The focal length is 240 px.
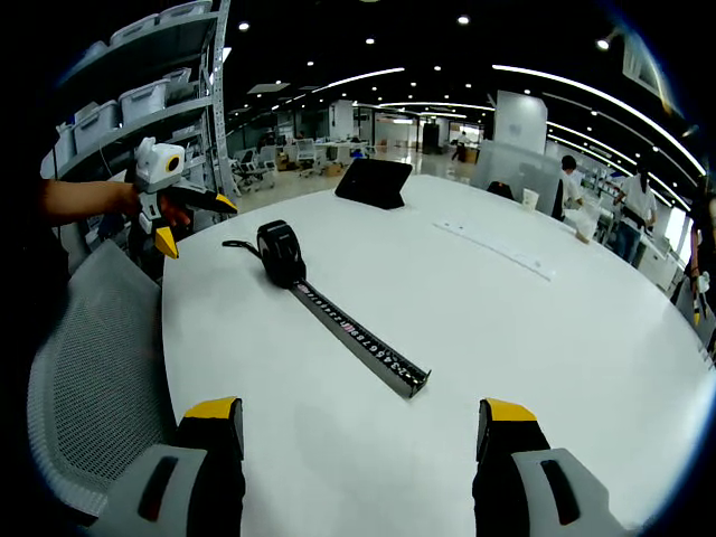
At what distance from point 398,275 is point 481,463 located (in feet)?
0.992

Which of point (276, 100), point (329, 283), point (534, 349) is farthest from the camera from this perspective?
point (276, 100)

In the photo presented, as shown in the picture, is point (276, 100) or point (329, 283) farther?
point (276, 100)

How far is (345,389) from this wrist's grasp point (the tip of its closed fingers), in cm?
9.2

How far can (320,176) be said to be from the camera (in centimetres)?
384.3

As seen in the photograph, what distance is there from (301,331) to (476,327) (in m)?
0.213

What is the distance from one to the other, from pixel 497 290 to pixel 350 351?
0.815 ft

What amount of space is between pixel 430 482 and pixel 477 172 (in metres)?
1.305

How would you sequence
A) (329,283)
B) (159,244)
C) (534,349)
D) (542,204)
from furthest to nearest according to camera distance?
(542,204)
(329,283)
(534,349)
(159,244)

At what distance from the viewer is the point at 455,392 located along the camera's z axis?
20.2cm

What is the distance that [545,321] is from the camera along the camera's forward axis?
27.1 cm

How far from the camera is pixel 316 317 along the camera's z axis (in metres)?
0.286

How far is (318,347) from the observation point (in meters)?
0.248

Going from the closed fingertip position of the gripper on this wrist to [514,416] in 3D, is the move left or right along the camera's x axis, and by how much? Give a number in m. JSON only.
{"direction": "right", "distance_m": 0.066}

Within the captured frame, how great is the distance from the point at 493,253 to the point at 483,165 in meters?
0.885

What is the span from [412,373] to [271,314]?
0.609 ft

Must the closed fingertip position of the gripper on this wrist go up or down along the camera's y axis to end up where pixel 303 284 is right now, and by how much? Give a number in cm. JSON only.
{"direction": "up", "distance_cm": 6.1}

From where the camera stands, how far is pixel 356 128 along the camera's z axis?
485.6cm

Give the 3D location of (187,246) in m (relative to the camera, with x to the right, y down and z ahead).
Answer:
(-0.425, -0.094, 0.468)

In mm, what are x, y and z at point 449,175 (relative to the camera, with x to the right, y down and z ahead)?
(1601, -1967, 3727)

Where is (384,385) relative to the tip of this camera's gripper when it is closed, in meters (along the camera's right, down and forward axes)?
(0.019, 0.035, 0.087)

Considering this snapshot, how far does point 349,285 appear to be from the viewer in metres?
0.334

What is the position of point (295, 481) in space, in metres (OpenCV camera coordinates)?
(-0.050, 0.155, 0.134)

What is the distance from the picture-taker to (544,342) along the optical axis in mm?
240

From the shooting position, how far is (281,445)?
0.520 feet

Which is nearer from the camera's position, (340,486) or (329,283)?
(340,486)

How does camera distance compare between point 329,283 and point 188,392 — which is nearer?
point 188,392
